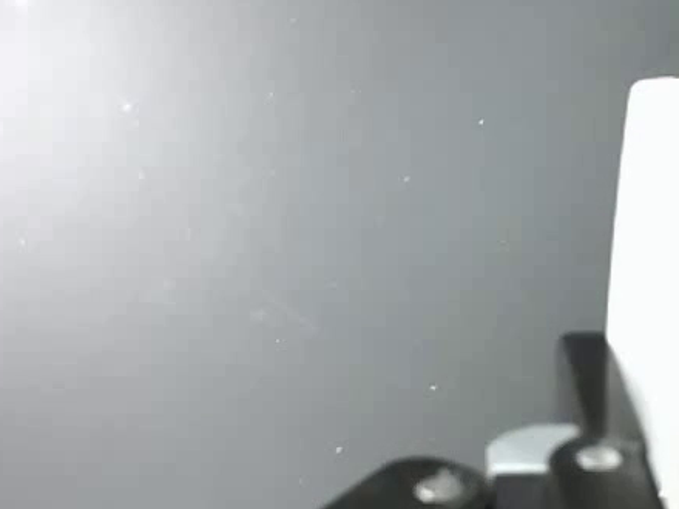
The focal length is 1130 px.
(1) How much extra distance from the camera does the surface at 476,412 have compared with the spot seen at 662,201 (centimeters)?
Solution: 22.3
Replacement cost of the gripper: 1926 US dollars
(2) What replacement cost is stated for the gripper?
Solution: 1926 US dollars
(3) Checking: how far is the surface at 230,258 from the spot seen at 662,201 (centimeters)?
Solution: 27.5
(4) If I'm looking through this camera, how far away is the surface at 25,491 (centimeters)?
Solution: 38.1
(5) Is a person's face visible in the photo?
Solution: No, none is visible.
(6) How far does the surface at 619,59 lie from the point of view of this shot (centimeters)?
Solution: 44.8
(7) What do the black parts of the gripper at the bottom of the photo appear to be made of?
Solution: Plastic or coated metal
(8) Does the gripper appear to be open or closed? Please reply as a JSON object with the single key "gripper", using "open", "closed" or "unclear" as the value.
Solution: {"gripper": "unclear"}
